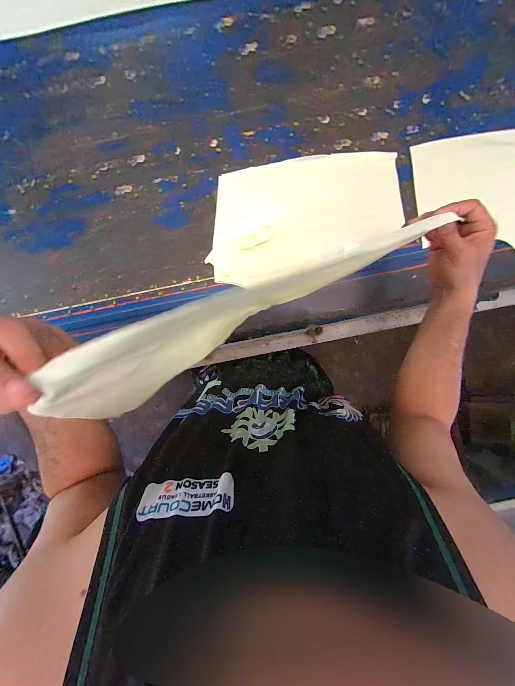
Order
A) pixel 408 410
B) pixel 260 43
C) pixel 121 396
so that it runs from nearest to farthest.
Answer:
pixel 121 396
pixel 408 410
pixel 260 43

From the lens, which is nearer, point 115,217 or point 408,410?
point 408,410

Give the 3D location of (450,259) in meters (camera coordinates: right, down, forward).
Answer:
(0.274, -0.119, 0.337)

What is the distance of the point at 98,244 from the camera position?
503 mm

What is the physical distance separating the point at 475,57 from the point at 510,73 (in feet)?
0.256

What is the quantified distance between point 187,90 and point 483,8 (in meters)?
0.591

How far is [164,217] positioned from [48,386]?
16.83 inches

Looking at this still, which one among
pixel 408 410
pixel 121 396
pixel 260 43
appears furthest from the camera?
pixel 260 43

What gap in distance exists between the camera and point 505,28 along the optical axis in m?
0.463

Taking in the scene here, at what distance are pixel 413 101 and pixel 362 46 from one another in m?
0.146

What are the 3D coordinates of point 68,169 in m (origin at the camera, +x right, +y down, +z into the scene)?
(-0.389, -0.357, 0.490)

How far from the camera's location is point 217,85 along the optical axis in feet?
1.545

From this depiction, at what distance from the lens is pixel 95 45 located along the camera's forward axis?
1.543 feet

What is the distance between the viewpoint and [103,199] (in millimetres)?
495

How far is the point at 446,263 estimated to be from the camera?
0.347 m

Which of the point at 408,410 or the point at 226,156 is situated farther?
the point at 226,156

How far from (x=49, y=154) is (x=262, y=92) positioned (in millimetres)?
451

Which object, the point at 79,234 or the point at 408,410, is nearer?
the point at 408,410

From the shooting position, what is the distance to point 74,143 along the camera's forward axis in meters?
0.481

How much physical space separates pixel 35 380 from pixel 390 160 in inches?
26.13

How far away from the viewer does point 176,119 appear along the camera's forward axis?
47.9 cm

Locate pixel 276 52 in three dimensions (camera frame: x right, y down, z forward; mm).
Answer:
(37, -564, 462)

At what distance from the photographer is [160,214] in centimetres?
50.2
